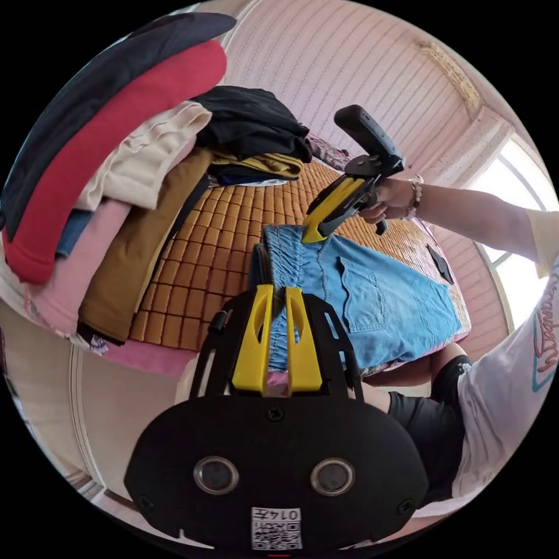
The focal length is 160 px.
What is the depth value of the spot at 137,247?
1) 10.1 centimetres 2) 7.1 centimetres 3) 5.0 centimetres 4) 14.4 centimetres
4
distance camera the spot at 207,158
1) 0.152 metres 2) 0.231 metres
2
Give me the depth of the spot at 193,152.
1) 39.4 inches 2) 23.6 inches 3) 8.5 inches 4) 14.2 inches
3
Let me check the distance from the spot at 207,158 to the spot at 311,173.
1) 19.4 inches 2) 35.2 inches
1
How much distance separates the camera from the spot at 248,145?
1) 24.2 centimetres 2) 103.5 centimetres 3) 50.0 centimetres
1
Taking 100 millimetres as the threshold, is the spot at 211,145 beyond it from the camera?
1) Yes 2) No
1
